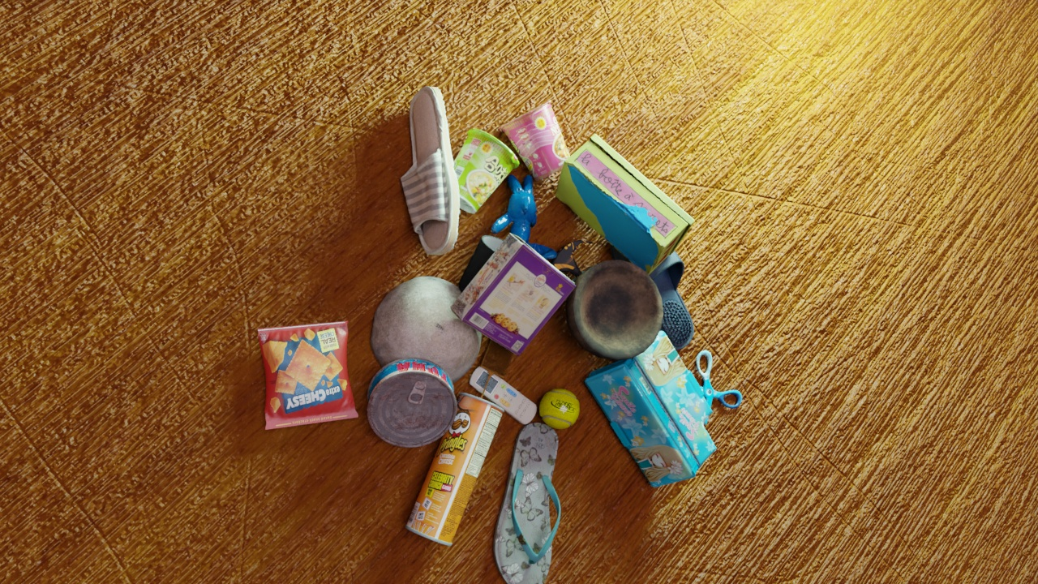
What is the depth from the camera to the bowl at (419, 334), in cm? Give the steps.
Opposite edges: (371, 334), (481, 334)
Real size across the view ≈ 17.0 cm
Size in the image = 481 − 371 = 110 px
Focal length ≈ 740 px
Distance = focal length × real size / size in the image = 740 × 17.0 / 110 = 114.4 cm
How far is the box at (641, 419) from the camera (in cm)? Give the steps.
Opposite edges: (622, 360), (692, 477)
Real size across the view ≈ 22.9 cm
Size in the image = √((692 − 622)² + (477 − 360)²) = 136 px
Distance = focal length × real size / size in the image = 740 × 22.9 / 136 = 124.6 cm
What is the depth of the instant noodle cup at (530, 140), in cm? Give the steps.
Opposite edges: (524, 113), (554, 173)
Real size across the view ≈ 11.2 cm
Size in the image = √((554 − 524)² + (173 − 113)²) = 67 px
Distance = focal length × real size / size in the image = 740 × 11.2 / 67 = 123.7 cm
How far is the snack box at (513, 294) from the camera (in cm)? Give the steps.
Opposite edges: (543, 256), (482, 333)
Real size across the view ≈ 14.9 cm
Size in the image = √((543 − 482)² + (333 − 256)²) = 98 px
Distance = focal length × real size / size in the image = 740 × 14.9 / 98 = 112.5 cm
